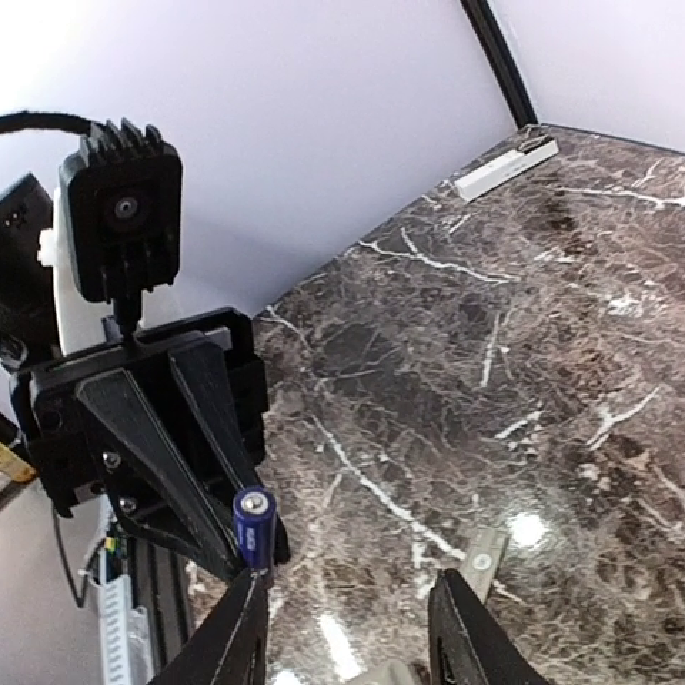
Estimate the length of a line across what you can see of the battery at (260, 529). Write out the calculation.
True size ≈ 1.1 cm
Edge pixels: (234, 529), (276, 529)
Apparent size = 276 - 234 = 42 px
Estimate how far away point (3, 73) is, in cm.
46.0
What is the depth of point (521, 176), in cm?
60.2
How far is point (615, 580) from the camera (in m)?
0.236
